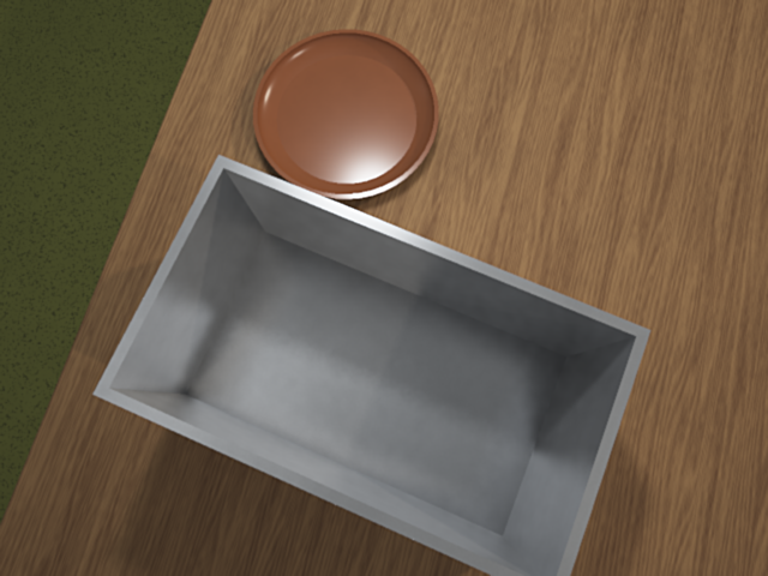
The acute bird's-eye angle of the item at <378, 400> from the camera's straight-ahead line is 67 degrees.
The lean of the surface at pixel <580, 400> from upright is 0 degrees.
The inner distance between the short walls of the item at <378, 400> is 237 mm.
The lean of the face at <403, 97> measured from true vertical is 90 degrees.
